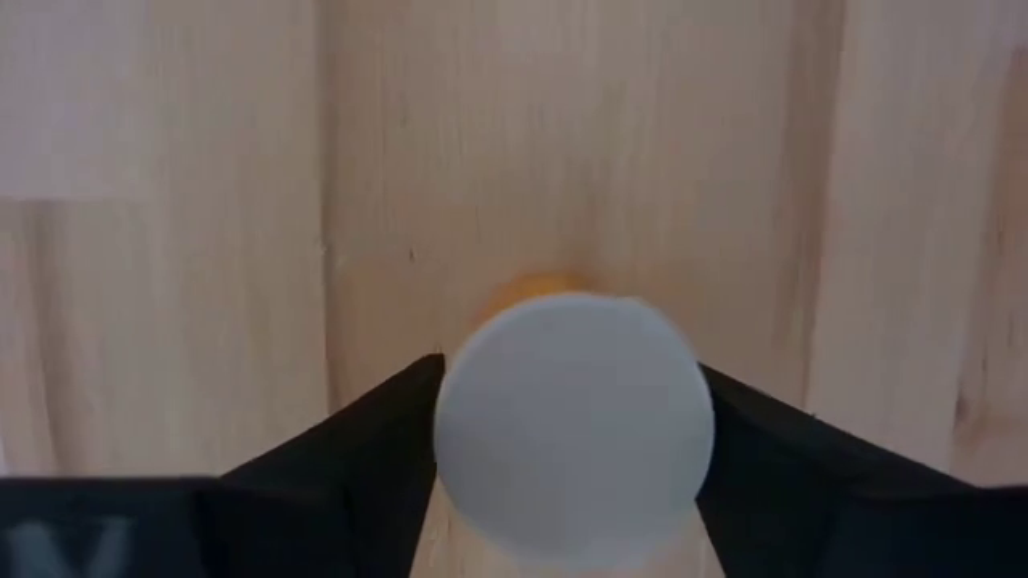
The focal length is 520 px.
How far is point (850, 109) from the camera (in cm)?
14.2
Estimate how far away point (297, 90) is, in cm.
13.6
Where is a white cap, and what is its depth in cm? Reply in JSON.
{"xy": [575, 415], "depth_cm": 8.3}
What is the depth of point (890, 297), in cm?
15.1
